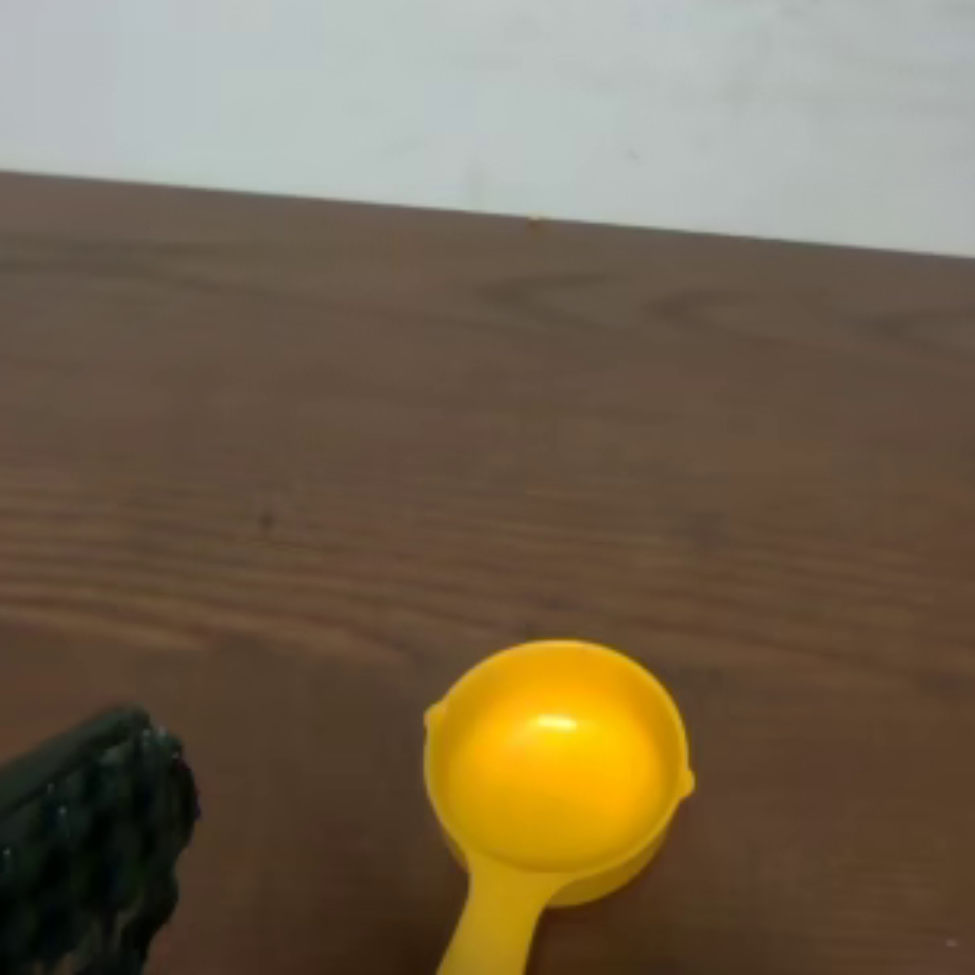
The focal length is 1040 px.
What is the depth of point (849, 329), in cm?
53.0
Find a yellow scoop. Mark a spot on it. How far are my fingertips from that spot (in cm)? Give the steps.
Where the fingertips would meet: pixel (626, 770), depth ≈ 9.5 cm
Yellow scoop: pixel (552, 753), depth ≈ 28.2 cm
Ahead = object depth - fingertip depth = 28.2 - 9.5 = 18.7 cm
Right of the fingertips ≈ -2.2 cm
Down from the fingertips ≈ 6.2 cm
Straight-line distance = sqrt(ahead^2 + right^2 + down^2) = sqrt(18.7^2 + (-2.2)^2 + 6.2^2) = 19.8 cm
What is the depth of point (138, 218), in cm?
56.4
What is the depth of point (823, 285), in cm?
57.6
